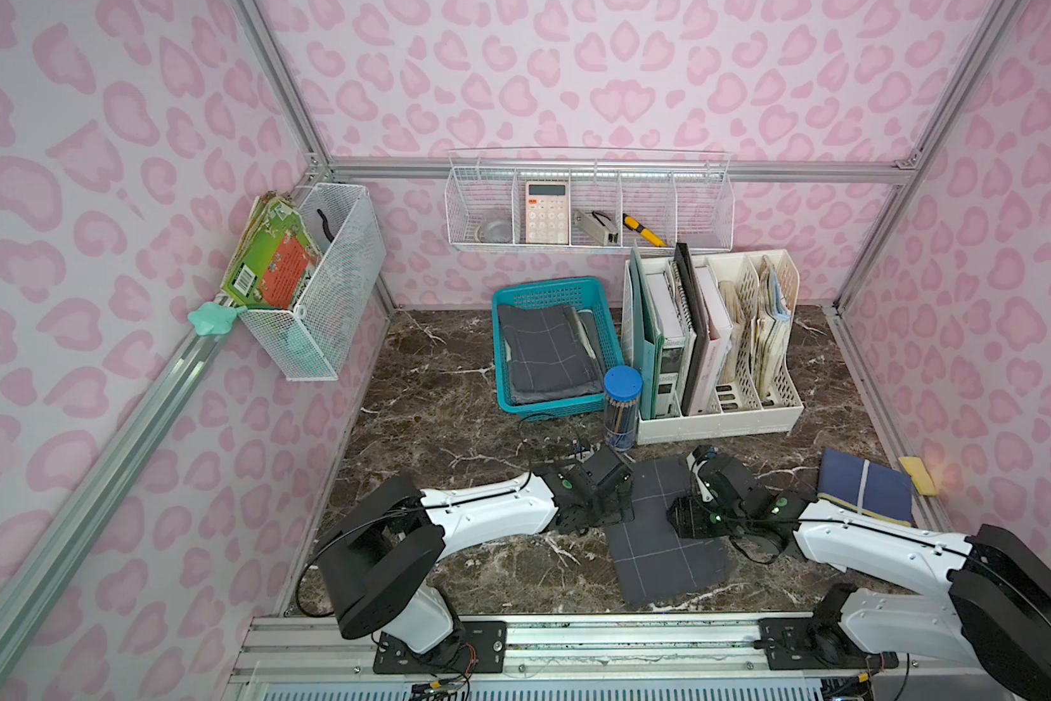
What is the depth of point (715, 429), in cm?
95.8
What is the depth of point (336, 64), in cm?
83.2
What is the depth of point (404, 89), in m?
0.868
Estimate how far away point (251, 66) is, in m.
0.782
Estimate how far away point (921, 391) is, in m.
1.004
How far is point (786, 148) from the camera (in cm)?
96.2
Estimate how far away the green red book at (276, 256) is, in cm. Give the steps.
Actual size ≈ 17.0 cm
Opposite edges: (257, 307), (296, 206)
Size in the image = √((296 − 257)² + (307 − 206)²) = 108 px
Focal length ≈ 470 px
Distance = focal length × actual size / size in the image = 470 × 17.0 / 108 = 74.0 cm
